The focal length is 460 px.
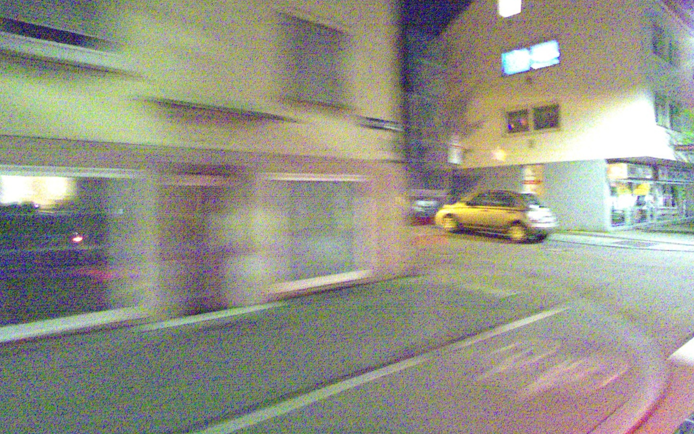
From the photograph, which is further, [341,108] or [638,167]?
[638,167]

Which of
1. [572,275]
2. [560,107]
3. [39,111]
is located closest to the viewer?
[39,111]

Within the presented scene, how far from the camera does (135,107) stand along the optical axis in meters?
5.17

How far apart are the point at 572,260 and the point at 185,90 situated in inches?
350

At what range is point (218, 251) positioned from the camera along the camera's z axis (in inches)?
252

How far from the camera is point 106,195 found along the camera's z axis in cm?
501

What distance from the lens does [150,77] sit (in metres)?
5.27

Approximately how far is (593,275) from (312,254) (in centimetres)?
538

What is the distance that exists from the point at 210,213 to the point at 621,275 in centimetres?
743

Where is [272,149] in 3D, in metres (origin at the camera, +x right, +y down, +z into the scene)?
(-1.06, -0.92, 6.45)

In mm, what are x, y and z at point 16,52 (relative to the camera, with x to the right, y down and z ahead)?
(-3259, -1561, 4334)

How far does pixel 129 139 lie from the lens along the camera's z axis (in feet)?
16.8

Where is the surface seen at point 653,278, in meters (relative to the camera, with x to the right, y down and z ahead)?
(5.50, 1.05, 8.53)

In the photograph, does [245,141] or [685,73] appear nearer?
[245,141]

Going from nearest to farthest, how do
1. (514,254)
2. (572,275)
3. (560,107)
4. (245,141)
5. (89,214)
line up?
(89,214) < (245,141) < (572,275) < (514,254) < (560,107)

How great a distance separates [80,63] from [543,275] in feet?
26.3

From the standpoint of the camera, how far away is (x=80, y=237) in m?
4.94

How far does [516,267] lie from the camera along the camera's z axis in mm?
9401

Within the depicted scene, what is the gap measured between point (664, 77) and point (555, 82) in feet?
13.7

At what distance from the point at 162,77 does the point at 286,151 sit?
196cm

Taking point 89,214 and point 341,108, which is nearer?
point 89,214

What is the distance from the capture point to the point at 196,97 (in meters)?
5.65

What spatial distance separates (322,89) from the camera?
23.3ft
